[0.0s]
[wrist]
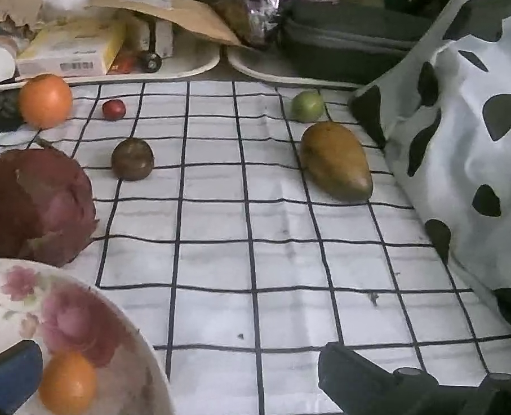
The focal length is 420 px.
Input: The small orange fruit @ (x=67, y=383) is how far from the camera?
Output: 15.6 cm
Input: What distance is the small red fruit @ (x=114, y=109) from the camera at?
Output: 36.2 cm
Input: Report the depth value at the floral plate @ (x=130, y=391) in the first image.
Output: 17.0 cm
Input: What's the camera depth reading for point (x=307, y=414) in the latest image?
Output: 18.6 cm
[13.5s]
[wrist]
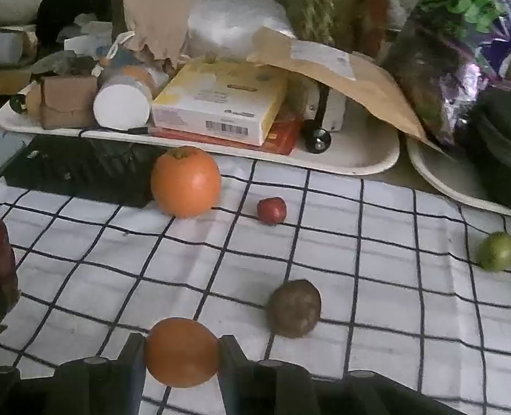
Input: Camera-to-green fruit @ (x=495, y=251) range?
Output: 27.5 cm
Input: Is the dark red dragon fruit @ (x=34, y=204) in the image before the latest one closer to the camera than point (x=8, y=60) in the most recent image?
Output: yes
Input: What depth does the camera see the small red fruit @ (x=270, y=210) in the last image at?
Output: 30.3 cm
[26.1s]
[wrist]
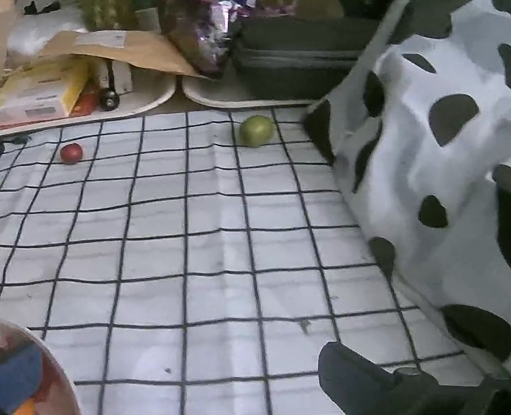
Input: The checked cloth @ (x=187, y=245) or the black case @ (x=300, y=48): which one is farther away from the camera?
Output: the black case
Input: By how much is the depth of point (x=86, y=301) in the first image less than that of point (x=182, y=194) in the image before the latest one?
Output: 9.6 cm
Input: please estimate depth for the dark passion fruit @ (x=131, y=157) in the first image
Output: 29.9 cm
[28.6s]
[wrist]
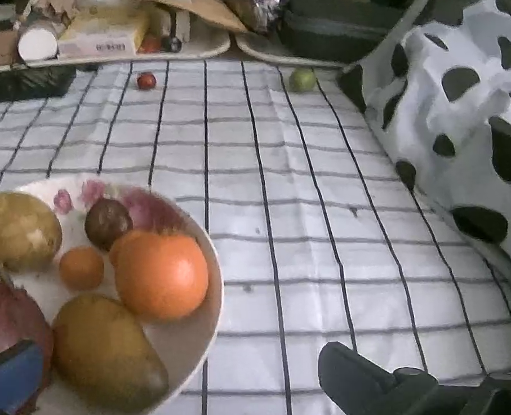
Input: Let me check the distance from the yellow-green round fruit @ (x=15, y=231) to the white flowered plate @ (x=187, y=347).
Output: 12.3 cm
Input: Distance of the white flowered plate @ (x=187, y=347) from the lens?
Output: 20.8 cm
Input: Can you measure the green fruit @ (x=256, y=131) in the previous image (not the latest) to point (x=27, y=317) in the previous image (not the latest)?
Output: 25.1 cm
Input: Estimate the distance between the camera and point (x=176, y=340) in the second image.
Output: 13.1 cm
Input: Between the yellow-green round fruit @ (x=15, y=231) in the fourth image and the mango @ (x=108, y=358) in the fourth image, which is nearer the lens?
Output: the mango
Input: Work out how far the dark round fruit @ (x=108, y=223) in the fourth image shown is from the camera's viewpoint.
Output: 26.4 cm
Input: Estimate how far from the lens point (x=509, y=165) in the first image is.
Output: 28.4 cm
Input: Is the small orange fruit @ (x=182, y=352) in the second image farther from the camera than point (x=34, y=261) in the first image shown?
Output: no
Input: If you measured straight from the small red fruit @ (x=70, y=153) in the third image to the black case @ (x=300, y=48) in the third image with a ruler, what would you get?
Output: 24.7 cm
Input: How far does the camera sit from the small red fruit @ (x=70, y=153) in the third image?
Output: 37.4 cm
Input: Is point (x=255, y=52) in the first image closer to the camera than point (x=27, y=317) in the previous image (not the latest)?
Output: no
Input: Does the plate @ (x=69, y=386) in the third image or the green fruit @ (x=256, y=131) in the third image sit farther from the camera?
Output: the green fruit
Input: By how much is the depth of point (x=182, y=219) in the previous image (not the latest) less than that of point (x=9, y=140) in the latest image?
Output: 5.1 cm
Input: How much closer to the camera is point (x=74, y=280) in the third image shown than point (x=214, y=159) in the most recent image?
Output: 9.8 cm
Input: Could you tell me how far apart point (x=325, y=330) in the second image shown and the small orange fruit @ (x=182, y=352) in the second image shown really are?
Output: 13.4 cm
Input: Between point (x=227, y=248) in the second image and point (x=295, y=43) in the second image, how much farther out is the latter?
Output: 9.6 cm
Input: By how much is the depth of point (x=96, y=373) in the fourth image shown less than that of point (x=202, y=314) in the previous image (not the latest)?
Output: 7.7 cm
